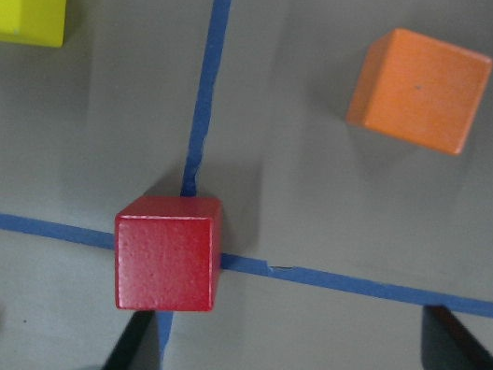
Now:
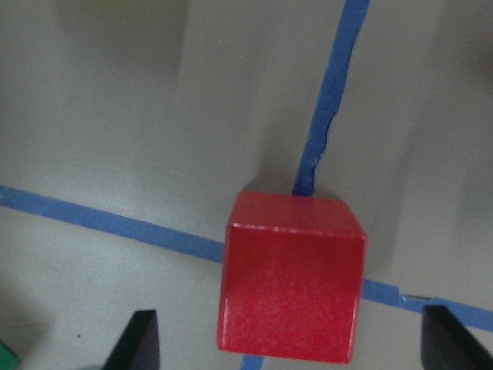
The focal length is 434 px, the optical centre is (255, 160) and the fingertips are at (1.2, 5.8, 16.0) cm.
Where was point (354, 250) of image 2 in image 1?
[204, 228]
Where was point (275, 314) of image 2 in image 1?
[154, 278]
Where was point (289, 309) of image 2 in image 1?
[164, 273]
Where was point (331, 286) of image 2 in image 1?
[192, 254]
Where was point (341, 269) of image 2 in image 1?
[197, 242]
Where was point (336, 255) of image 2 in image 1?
[193, 232]
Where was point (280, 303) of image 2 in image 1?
[157, 269]
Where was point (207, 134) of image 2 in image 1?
[112, 155]
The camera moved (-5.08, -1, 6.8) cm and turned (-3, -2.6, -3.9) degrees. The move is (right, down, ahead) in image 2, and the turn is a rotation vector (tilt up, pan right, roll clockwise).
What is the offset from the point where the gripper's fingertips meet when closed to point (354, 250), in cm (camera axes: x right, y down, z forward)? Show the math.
In image 1: (204, 228)
Lens distortion: small
Corrected for the turn = (204, 228) rotated by (3, 2.6, 3.9) degrees = (220, 202)
Disparity in x = 220 − 354 = -134 px
Pixels from centre = 220 − 255 = -35 px
Depth = (focal length × move right − pixels from centre × move ahead) / disparity = (434 × (-5.08) − (-35) × 6.8) / (-134) = (-2204.72 − (-238)) / (-134) = -1966.72 / (-134) = 14.7 cm
Right of the camera = (x − centre x) × depth / focal length = (354 − 255) × 14.7 / 434 = 3.4 cm
Down from the camera = (y − centre y) × depth / focal length = (250 − 160) × 14.7 / 434 = 3.0 cm
Offset = (right, down, depth) − fingertips = (3.4, 3.0, 14.7) − (1.2, 5.8, 16.0) = (2.2, -2.8, -1.3) cm
Is that point where the fingertips would close? no
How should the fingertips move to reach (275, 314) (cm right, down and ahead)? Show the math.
In image 1: (154, 278)
Lens distortion: small
Corrected for the turn = (154, 278) rotated by (3, 2.6, 3.9) degrees = (169, 247)
Disparity in x = 169 − 275 = -106 px
Pixels from centre = 169 − 255 = -86 px
Depth = (focal length × move right − pixels from centre × move ahead) / disparity = (434 × (-5.08) − (-86) × 6.8) / (-106) = (-2204.72 − (-584.8)) / (-106) = -1619.92 / (-106) = 15.3 cm
Right of the camera = (x − centre x) × depth / focal length = (275 − 255) × 15.3 / 434 = 0.7 cm
Down from the camera = (y − centre y) × depth / focal length = (314 − 160) × 15.3 / 434 = 5.4 cm
Offset = (right, down, depth) − fingertips = (0.7, 5.4, 15.3) − (1.2, 5.8, 16.0) = (-0.5, -0.4, -0.7) cm
Is that point where the fingertips would close? yes
